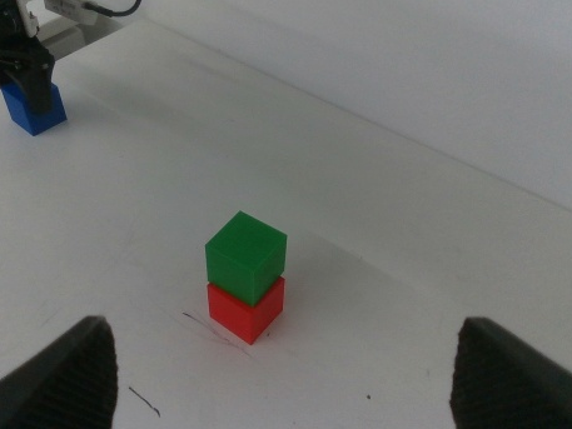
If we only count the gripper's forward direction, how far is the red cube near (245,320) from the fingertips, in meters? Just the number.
0.327

